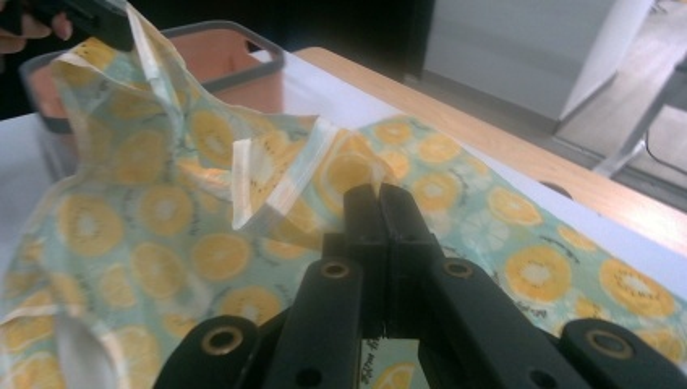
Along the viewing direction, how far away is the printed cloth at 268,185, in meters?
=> 0.122 m
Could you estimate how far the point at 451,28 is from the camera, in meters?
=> 1.718 m
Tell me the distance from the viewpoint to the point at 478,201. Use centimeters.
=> 33.6 cm
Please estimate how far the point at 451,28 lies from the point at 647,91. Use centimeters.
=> 122.0 cm
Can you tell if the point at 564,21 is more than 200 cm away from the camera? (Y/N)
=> N
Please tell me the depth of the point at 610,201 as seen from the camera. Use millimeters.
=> 396 mm
